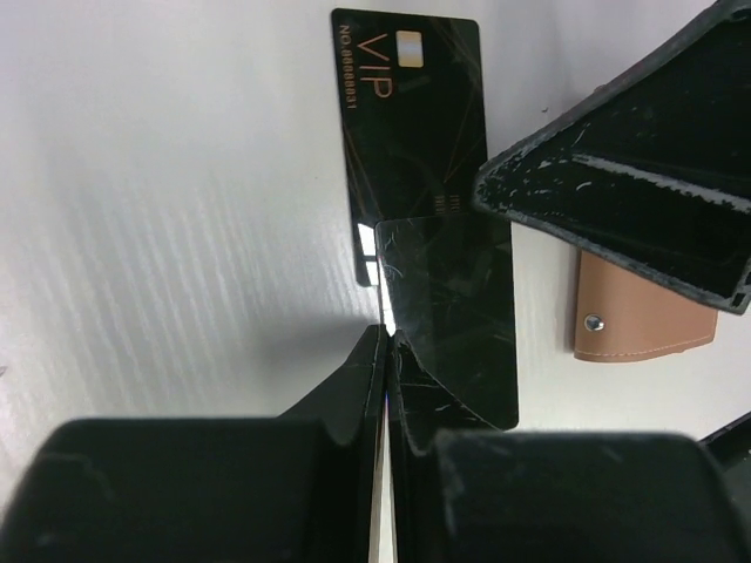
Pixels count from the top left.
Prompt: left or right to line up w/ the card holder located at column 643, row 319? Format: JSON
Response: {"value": "right"}

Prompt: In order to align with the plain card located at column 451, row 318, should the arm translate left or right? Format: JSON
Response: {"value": "right"}

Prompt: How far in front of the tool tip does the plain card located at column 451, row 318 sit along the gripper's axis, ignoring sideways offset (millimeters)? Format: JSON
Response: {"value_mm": 14}

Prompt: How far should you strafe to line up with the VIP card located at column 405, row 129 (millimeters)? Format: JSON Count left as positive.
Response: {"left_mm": -6}

